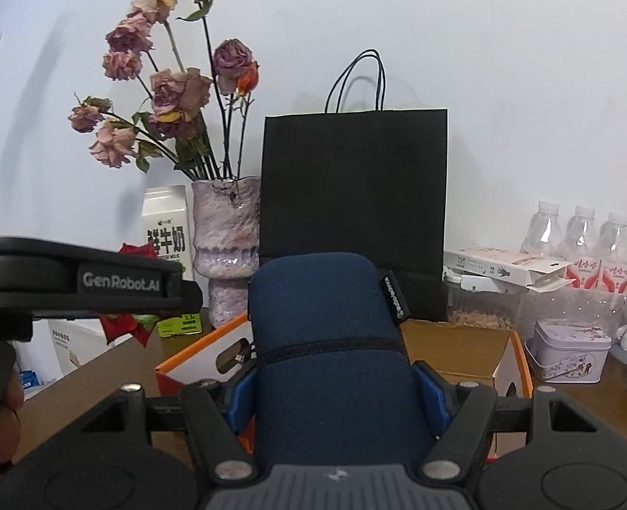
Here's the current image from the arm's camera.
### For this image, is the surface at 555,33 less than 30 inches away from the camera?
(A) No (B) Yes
B

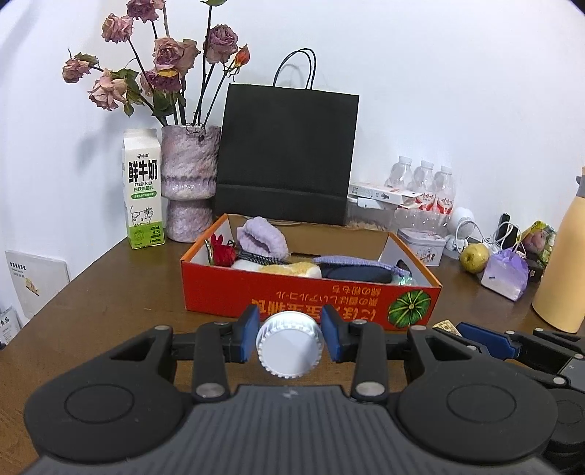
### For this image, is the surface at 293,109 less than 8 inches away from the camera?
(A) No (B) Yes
A

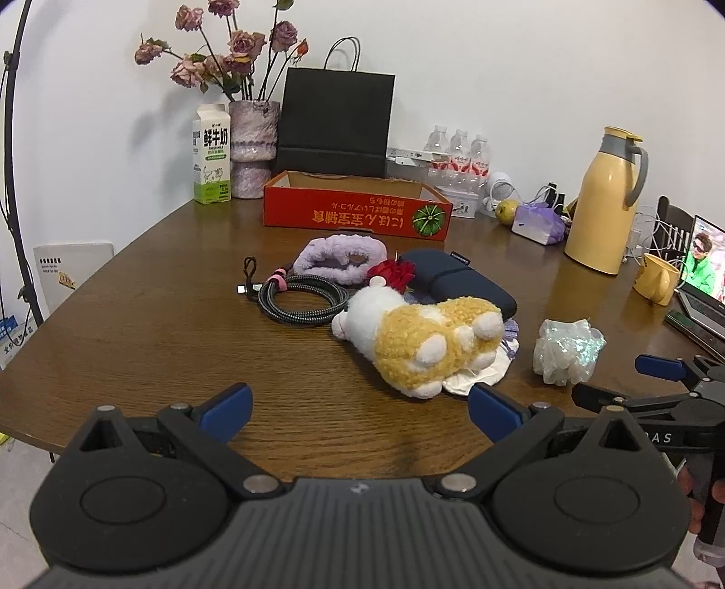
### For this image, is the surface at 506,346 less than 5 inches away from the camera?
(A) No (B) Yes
A

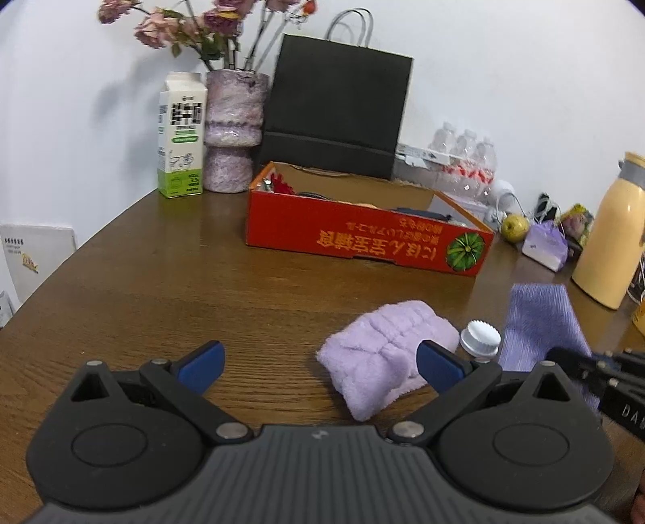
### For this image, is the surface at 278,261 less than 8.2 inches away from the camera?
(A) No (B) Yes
A

